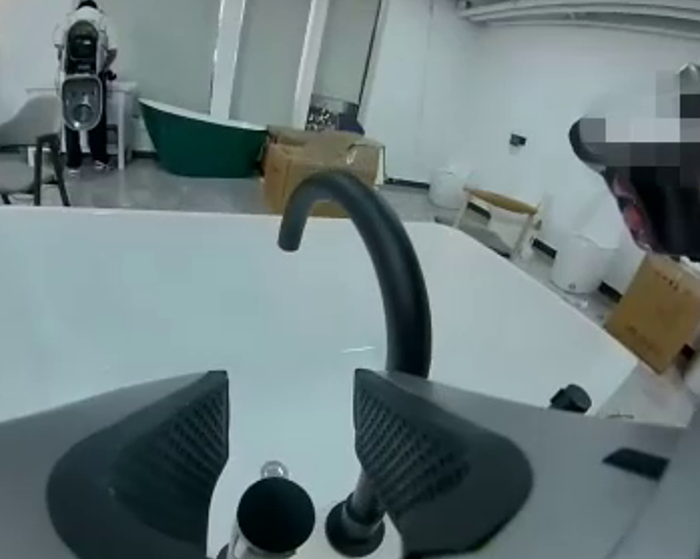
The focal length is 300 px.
| range to point x=131, y=173 | 2.19 metres |
| true distance the green bathtub at x=203, y=139 to point x=13, y=279 | 2.30 metres |
| point x=358, y=51-the green bathtub at x=203, y=139 closer to camera | the green bathtub at x=203, y=139 |
| camera distance point x=542, y=101 minus point x=347, y=163 | 0.75 metres |
| estimated 3D distance, point x=542, y=101 to point x=131, y=173 | 4.50 metres |
| point x=331, y=45–point x=75, y=267 distance | 3.67 metres |
| distance from camera to point x=331, y=45 | 2.92 metres |
| estimated depth of point x=13, y=279 | 0.44 metres |
